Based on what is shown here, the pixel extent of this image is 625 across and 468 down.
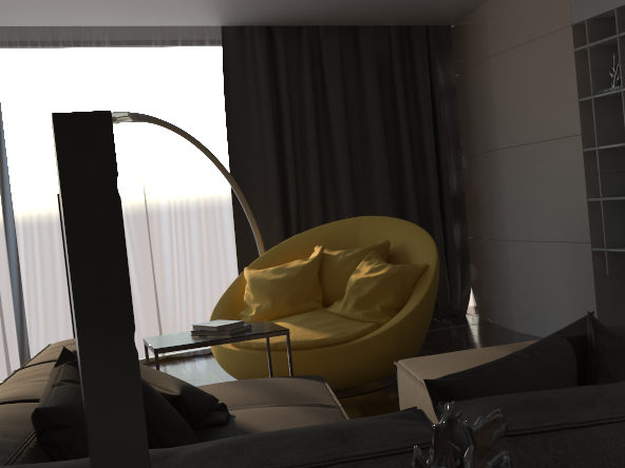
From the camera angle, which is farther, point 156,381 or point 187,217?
point 187,217

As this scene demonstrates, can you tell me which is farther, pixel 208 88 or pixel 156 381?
pixel 208 88

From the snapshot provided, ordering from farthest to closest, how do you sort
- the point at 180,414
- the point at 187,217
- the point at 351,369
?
the point at 187,217 > the point at 351,369 > the point at 180,414

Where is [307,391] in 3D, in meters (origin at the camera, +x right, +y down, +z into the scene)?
(-0.02, 0.60, 3.55)

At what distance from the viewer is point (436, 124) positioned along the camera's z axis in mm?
7836

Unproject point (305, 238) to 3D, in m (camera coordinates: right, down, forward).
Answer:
(-0.04, 0.03, 6.26)

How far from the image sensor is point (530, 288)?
6642mm

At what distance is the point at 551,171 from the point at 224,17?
257cm

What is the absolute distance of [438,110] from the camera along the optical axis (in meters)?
7.80

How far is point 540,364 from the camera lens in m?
2.04

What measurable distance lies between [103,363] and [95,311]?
0.07 metres

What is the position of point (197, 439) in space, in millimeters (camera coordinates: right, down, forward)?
(-341, 618, 2857)

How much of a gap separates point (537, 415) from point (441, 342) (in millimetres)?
5181

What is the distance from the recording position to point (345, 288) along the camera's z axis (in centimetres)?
572

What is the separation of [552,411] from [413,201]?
6056 mm

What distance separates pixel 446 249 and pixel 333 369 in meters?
3.06

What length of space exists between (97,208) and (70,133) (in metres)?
0.10

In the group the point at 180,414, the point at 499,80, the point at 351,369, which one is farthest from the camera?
the point at 499,80

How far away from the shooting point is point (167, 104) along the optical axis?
7.45 meters

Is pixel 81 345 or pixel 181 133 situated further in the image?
pixel 181 133

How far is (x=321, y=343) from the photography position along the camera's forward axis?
514 cm

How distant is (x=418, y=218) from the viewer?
779 cm

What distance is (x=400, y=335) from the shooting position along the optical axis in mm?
5091
